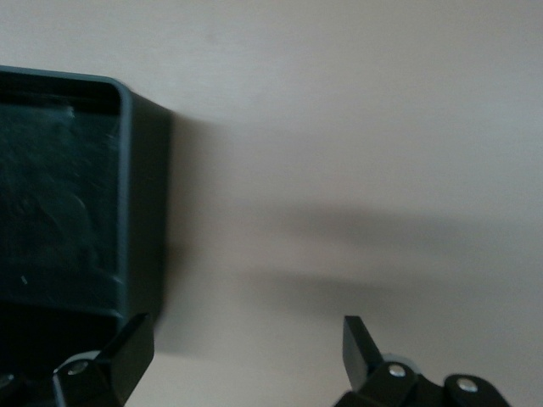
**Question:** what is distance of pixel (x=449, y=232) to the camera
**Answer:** 31.0 cm

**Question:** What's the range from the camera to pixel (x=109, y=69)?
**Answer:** 30.9 cm

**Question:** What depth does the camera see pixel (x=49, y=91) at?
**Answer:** 30.2 cm

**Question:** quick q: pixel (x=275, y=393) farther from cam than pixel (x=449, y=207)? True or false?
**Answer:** True

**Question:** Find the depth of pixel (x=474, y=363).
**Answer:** 32.9 cm

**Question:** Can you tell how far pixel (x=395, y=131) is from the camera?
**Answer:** 29.8 cm

